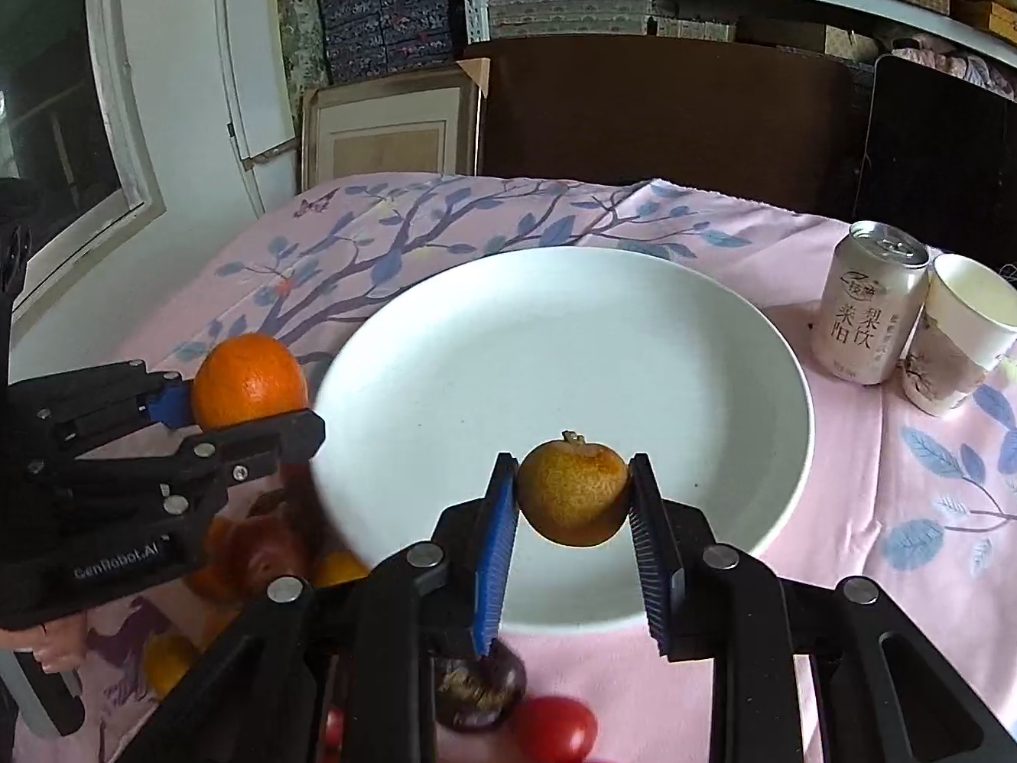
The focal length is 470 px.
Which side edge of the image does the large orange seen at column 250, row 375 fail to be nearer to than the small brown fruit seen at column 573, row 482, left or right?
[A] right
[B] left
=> [A] right
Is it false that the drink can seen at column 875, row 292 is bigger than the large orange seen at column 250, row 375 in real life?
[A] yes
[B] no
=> [B] no
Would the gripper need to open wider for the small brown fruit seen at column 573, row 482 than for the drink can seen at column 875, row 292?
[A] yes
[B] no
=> [B] no
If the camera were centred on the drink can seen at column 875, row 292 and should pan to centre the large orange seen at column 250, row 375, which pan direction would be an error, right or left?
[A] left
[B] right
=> [B] right
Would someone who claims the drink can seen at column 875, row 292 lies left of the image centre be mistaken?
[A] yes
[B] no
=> [A] yes
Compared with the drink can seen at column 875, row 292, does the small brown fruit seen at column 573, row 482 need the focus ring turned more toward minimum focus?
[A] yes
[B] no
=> [A] yes
